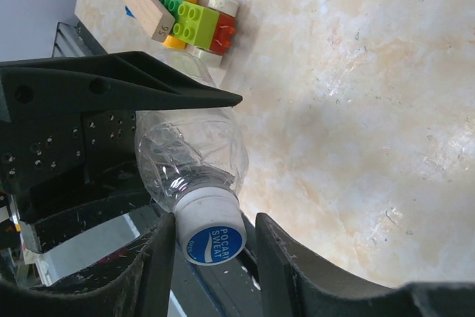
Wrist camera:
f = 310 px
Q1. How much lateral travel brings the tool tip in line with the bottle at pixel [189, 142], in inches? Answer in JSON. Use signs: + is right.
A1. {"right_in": -0.6}

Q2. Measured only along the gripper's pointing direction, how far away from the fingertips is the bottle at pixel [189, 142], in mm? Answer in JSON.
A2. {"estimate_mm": 37}

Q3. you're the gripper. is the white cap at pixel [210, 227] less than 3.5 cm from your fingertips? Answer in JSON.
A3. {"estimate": true}

